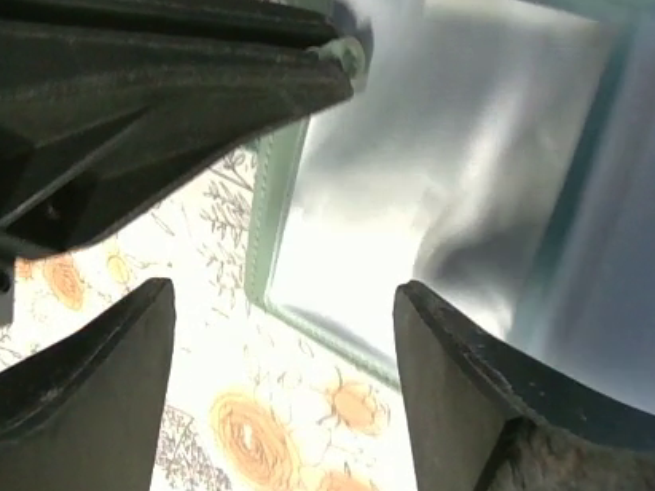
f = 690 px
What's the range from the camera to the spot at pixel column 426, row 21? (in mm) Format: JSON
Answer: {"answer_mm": 140}
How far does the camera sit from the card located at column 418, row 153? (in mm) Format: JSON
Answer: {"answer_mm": 152}
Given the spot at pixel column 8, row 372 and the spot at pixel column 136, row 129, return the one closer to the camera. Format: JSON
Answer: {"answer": "spot at pixel column 8, row 372"}
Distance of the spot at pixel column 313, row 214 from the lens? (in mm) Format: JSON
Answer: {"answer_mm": 178}
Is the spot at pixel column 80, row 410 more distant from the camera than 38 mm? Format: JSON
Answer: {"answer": true}
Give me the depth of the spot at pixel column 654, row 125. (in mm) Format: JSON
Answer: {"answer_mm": 121}
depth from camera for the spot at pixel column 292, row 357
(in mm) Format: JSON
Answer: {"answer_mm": 203}
